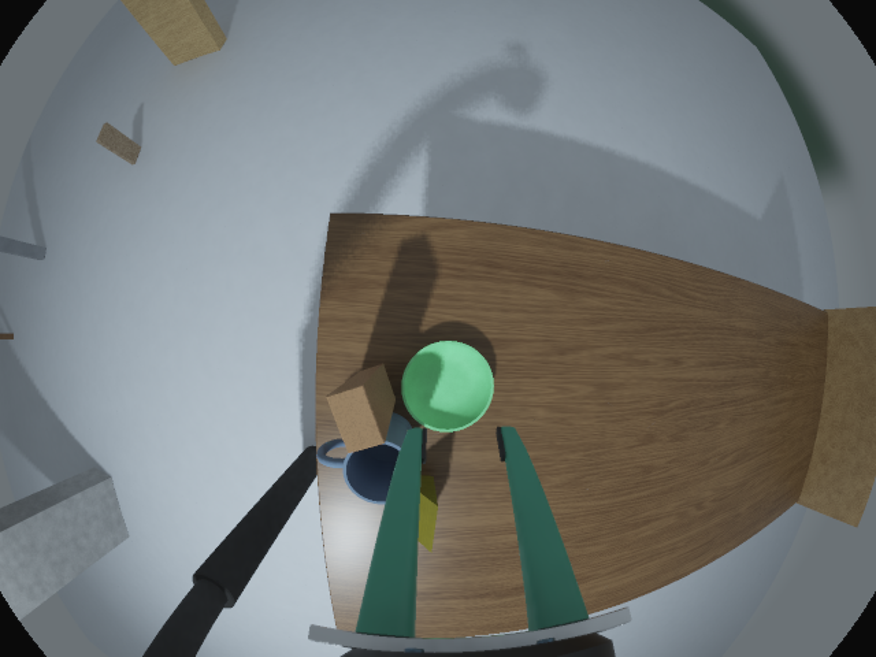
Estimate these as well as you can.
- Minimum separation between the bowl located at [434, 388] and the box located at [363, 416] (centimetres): 1.0
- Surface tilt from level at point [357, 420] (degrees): 0
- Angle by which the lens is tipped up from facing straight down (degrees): 5
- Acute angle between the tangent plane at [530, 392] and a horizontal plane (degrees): 0
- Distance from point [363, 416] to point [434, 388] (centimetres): 16.0
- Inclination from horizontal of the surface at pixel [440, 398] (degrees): 1
